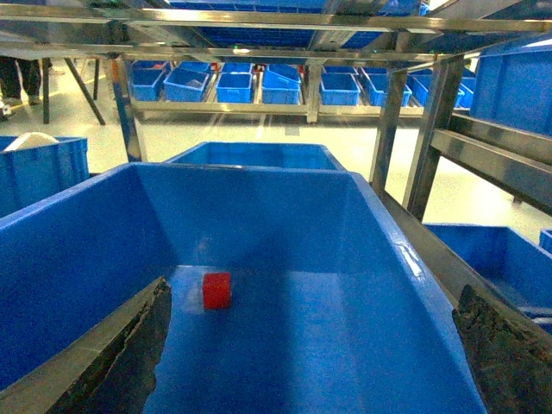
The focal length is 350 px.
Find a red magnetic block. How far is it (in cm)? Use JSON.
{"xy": [216, 282], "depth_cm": 46.5}
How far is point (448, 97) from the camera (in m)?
0.792
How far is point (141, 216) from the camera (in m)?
0.530
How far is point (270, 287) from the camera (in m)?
0.519
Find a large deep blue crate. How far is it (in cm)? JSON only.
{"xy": [33, 172], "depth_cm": 74.1}
